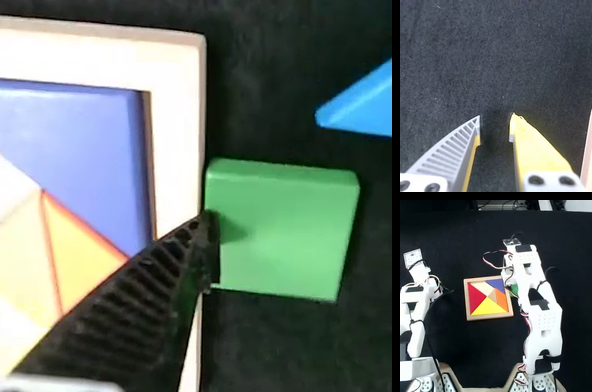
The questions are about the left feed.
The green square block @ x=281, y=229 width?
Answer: ~1.3 in
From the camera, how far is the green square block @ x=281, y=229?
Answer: ~4.8 in
